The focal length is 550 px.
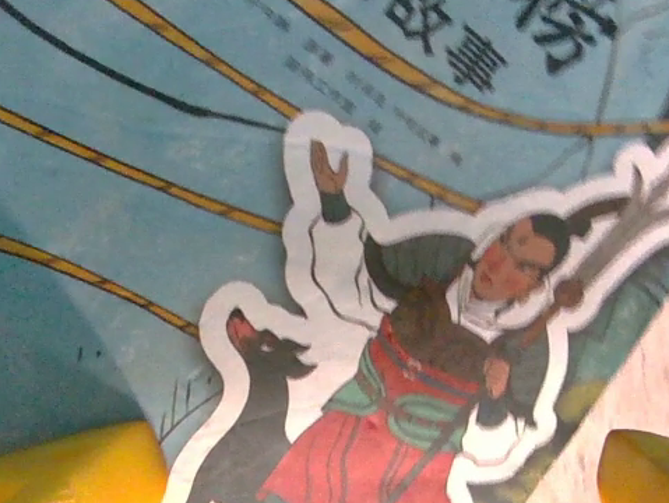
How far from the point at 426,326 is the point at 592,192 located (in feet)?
0.145

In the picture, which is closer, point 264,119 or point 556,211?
point 264,119

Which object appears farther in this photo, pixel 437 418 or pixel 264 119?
pixel 437 418

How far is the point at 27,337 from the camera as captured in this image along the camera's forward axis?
82 mm

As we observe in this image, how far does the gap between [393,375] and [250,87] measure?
0.188ft

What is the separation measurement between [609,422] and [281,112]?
12.2cm

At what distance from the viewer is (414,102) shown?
3.59 inches

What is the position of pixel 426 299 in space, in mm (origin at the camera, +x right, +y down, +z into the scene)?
(17, 9, 102)

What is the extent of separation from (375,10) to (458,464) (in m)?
0.089

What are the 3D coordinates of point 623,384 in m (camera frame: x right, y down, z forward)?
(0.078, 0.036, 0.142)

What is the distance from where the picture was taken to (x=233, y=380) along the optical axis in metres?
0.094

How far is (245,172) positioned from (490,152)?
4.4 cm

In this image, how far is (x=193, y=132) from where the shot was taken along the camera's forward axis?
0.083 meters

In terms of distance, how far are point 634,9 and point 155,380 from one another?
11.1 centimetres

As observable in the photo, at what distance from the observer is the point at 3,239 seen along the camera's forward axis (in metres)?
0.079

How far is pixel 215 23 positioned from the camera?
0.082 metres

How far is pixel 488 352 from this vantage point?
0.108 meters

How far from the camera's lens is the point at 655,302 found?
116 millimetres

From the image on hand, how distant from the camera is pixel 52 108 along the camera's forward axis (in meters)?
0.077

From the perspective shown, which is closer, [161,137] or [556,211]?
[161,137]

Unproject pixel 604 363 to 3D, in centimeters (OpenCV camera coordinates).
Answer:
(6.0, 2.5, 11.7)
